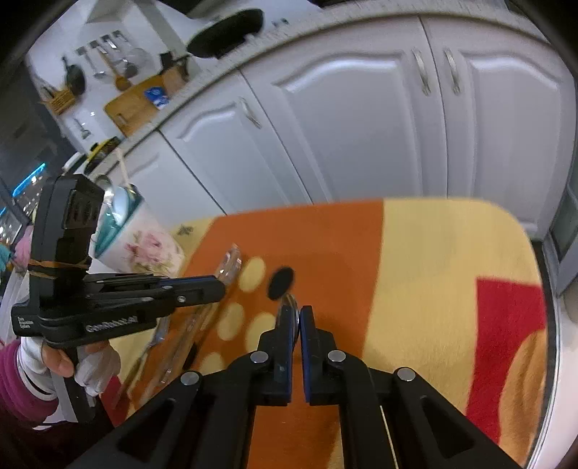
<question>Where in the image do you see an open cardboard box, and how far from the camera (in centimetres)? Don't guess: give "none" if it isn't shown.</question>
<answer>none</answer>
<question>Point to a floral cup, then give the depth in centimetres. Don't guess: give "none" if it isn't shown.</question>
<answer>[145, 245], 25.3 centimeters</answer>
<question>What's the camera-distance offset of the point at [435, 142] beyond the point at [370, 201]?</question>
<answer>17.7 centimeters</answer>
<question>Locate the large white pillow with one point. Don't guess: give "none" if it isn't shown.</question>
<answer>none</answer>
